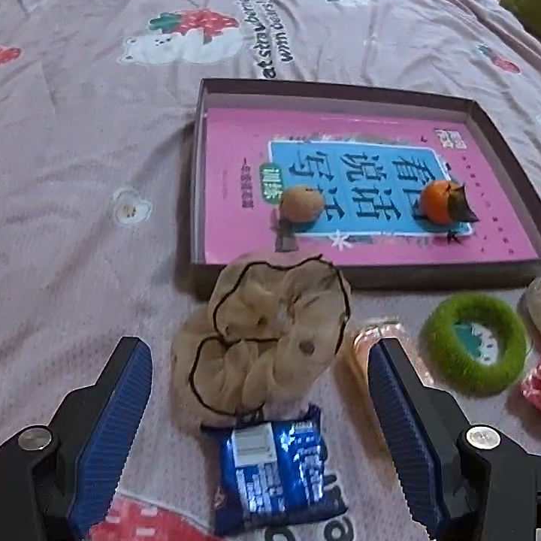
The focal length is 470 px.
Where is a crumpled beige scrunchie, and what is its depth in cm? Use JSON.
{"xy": [264, 336], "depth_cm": 25.1}
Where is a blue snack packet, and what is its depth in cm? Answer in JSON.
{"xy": [276, 467], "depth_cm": 21.2}
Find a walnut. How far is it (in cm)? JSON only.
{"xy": [300, 206], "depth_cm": 34.2}
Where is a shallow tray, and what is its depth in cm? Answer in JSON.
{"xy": [527, 193], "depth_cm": 38.1}
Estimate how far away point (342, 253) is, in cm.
34.1
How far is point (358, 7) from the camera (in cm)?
65.7
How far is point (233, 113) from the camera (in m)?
0.444
